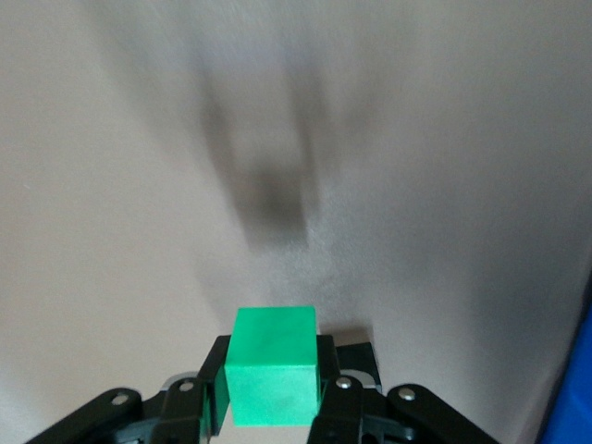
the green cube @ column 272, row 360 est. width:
3.3cm.
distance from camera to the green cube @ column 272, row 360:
13.0cm.
